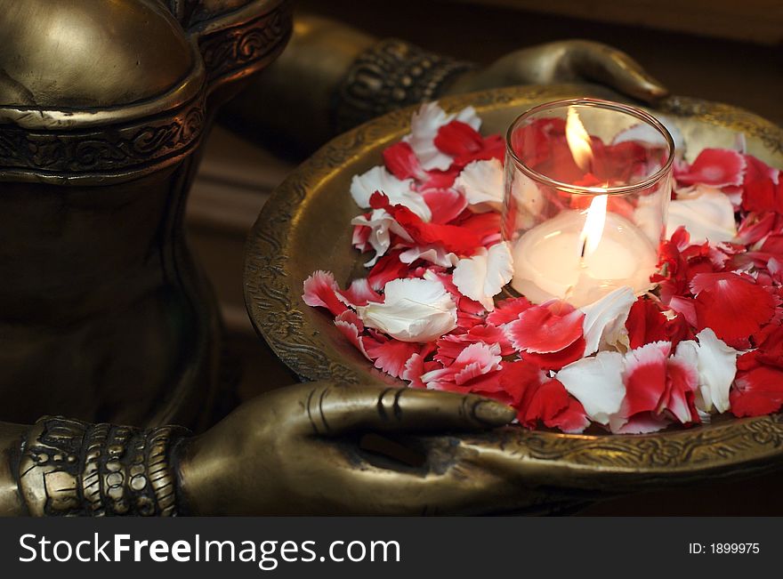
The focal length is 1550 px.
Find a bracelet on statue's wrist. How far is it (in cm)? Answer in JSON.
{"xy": [99, 470], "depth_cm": 49.0}
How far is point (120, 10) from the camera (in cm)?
48.7
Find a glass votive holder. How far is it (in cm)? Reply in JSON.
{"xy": [585, 198], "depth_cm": 51.9}
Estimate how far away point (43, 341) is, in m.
0.564
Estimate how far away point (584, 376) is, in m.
0.480
